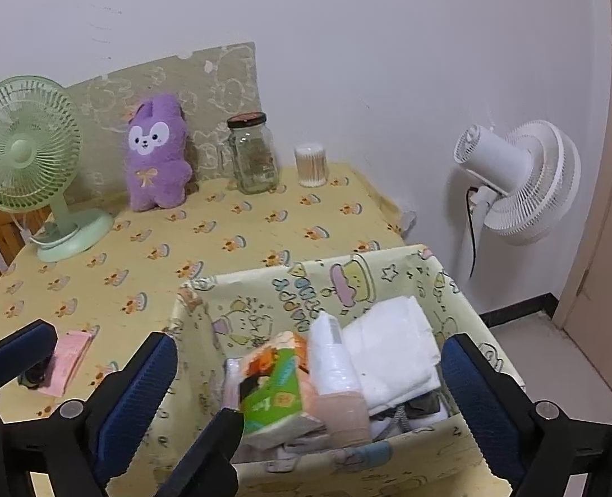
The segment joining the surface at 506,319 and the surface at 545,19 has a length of 106.7 centimetres.
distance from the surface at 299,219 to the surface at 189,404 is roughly 37.6 centimetres
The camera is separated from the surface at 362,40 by 61.4 centimetres.
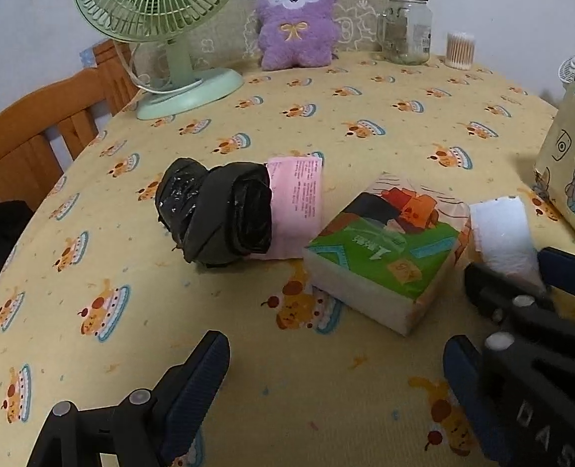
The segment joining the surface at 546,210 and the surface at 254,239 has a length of 19.3 centimetres.
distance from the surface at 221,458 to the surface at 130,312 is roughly 9.0 centimetres
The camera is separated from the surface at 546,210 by 15.5 centimetres.
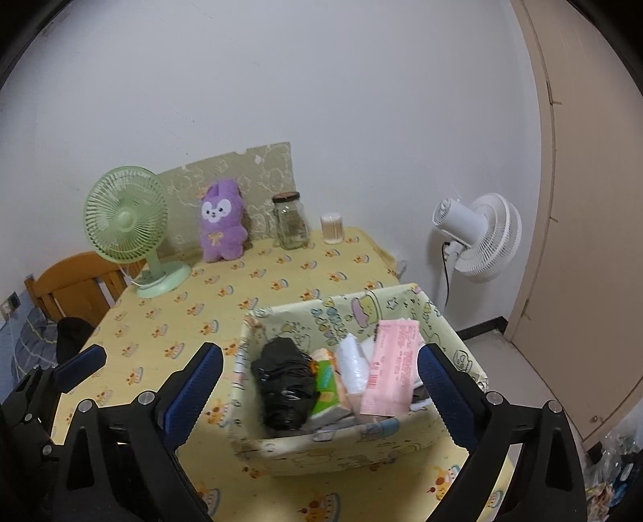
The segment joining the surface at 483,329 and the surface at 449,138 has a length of 102.2 centimetres.
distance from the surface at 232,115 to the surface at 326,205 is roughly 39.1 centimetres
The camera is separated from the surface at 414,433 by 14.6 centimetres.
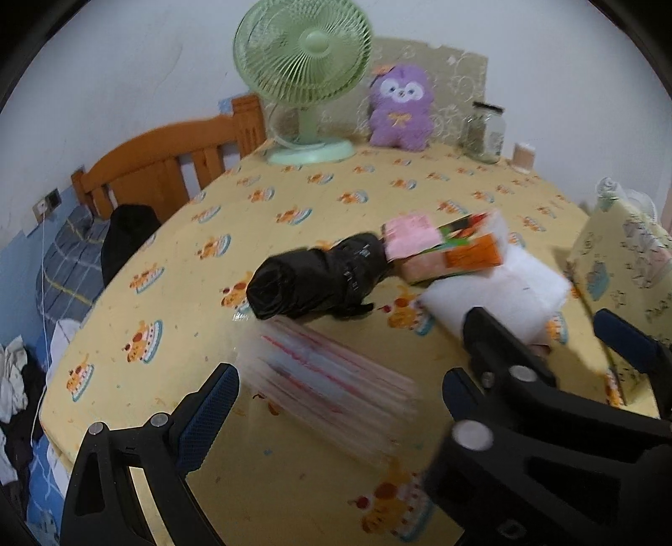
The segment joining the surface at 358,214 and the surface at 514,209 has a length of 22.5 centimetres.
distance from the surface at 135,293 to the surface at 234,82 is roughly 61.0 centimetres
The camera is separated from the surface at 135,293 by 18.3 centimetres.
